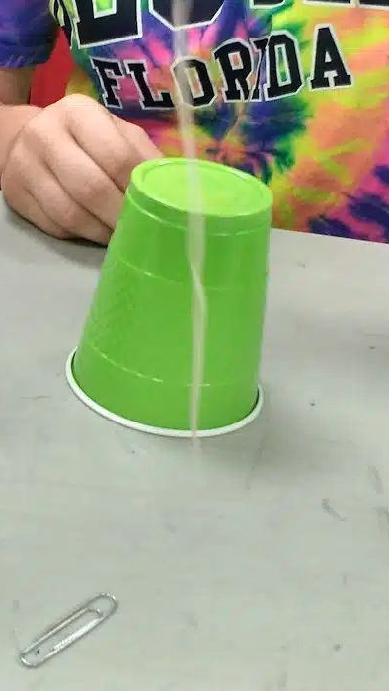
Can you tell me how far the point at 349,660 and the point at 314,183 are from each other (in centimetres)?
47

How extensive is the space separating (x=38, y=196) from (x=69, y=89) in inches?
9.5

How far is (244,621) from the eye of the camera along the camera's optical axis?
0.37 metres

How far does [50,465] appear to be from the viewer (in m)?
0.43

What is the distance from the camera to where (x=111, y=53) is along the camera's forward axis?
760 millimetres

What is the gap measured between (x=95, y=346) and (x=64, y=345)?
50 mm

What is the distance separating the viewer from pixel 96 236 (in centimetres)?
62

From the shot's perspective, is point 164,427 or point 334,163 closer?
point 164,427

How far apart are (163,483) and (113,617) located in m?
0.08

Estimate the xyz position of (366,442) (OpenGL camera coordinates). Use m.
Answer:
(0.08, -0.04, -0.48)

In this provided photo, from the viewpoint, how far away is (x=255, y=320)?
0.46 meters

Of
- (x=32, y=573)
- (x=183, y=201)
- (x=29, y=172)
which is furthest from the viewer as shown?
(x=29, y=172)

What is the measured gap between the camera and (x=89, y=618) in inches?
14.0

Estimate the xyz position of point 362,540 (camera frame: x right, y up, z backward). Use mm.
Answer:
(66, -77, -419)

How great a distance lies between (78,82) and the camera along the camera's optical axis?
0.82 m

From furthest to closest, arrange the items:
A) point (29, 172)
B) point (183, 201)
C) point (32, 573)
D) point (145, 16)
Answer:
point (145, 16), point (29, 172), point (183, 201), point (32, 573)

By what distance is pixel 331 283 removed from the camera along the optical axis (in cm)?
63

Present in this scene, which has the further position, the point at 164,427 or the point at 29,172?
the point at 29,172

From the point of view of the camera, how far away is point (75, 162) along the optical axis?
2.03 ft

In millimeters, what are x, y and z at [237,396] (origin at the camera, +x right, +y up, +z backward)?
(19, -23, -473)

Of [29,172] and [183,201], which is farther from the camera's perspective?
[29,172]

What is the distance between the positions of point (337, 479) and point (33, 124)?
31 centimetres

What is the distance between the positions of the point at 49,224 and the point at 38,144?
2.0 inches
